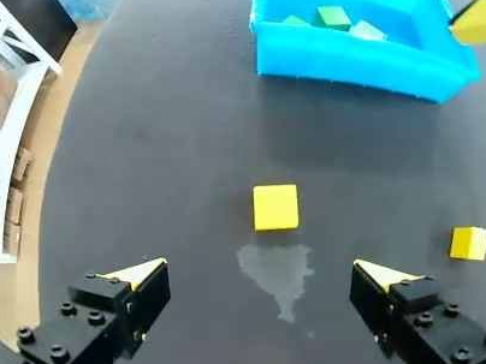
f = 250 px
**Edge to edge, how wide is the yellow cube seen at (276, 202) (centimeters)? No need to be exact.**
roughly 3 centimeters

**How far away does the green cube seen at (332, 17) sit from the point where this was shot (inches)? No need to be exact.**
Close to 8 inches.

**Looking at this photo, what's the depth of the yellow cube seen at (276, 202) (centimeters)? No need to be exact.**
Somewhere near 18 centimeters.

